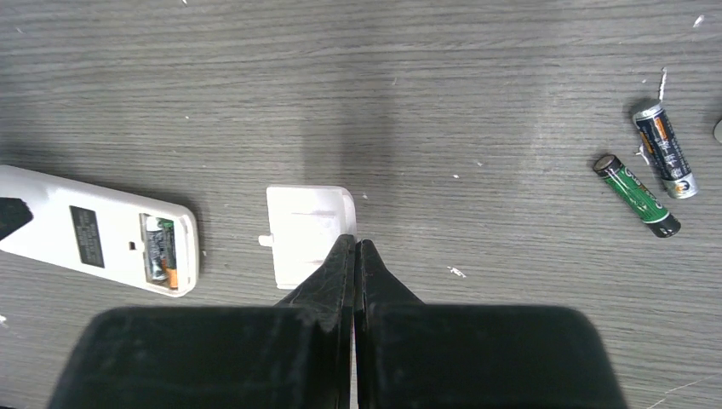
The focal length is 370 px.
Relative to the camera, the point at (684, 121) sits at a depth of 147 mm.
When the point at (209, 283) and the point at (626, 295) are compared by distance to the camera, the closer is the point at (626, 295).
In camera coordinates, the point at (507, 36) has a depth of 148 mm.
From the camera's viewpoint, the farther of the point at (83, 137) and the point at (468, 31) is the point at (83, 137).
